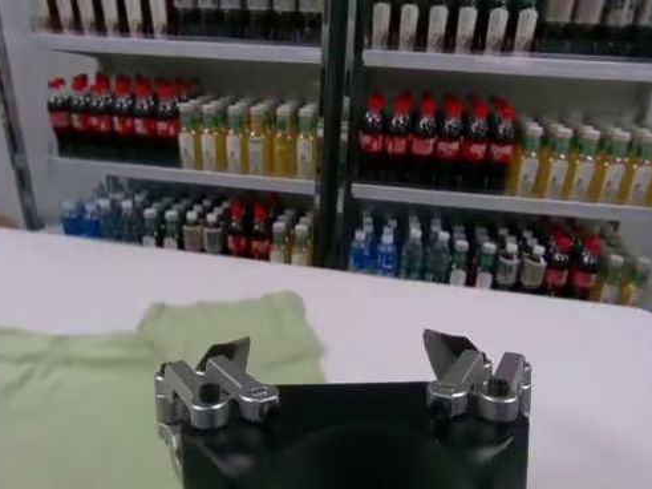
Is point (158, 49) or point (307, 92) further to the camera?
point (307, 92)

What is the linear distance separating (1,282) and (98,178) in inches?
52.46

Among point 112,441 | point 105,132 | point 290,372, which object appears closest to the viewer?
point 112,441

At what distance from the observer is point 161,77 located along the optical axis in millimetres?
1555

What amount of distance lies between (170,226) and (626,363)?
4.262 ft

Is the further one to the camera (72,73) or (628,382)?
(72,73)

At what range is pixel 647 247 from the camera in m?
1.38

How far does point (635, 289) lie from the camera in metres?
1.24

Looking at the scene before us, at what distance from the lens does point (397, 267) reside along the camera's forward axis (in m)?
1.37

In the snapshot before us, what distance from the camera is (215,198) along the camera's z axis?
1.58 meters

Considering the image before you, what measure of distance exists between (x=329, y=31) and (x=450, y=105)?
0.39 m

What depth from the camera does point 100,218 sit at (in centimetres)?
146.1

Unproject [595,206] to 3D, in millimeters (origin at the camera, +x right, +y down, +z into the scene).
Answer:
(727, -102, 1177)

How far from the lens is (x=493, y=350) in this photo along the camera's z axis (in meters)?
0.45

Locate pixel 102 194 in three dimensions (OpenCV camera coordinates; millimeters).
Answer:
(-806, -179, 1589)

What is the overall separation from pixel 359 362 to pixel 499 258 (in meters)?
0.98

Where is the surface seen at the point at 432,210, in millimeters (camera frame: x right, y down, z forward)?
(359, -114, 1489)

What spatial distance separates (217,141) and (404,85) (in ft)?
2.02

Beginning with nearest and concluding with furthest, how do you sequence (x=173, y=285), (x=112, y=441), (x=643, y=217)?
(x=112, y=441) < (x=173, y=285) < (x=643, y=217)

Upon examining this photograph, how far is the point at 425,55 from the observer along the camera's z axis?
1150 mm

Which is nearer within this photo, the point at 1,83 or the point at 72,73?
the point at 1,83

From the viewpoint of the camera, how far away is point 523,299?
54.8 centimetres

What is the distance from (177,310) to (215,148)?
0.93m
